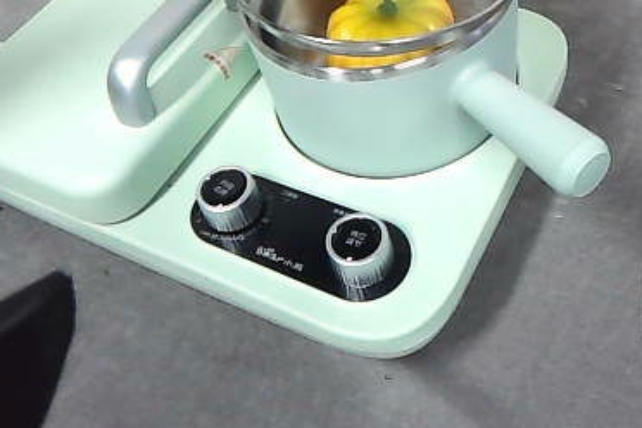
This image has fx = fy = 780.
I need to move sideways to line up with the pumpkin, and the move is 0.8 in to the right.
